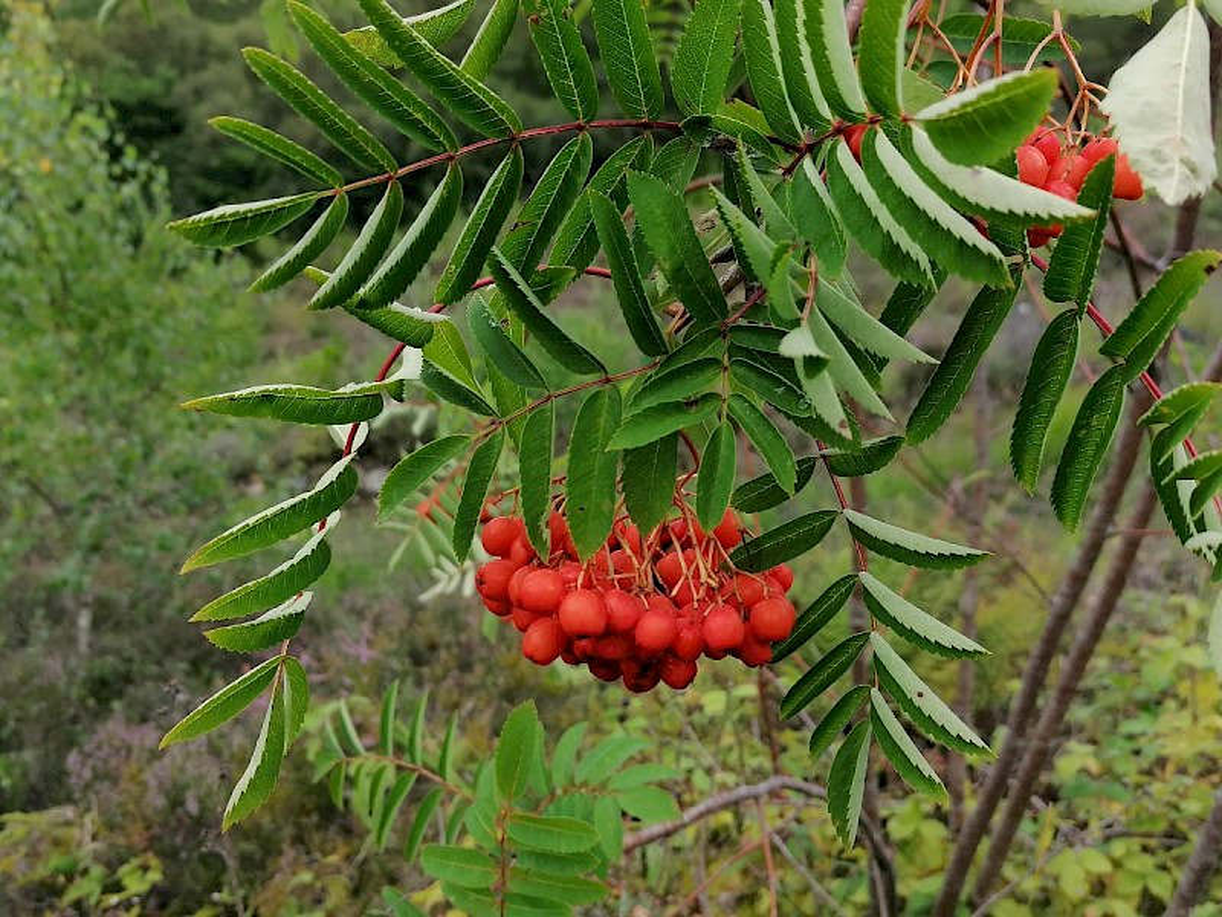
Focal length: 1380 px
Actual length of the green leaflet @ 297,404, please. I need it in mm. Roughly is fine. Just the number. 45
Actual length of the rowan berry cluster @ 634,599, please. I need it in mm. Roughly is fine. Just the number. 84
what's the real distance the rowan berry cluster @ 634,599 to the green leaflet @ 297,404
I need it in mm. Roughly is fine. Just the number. 98
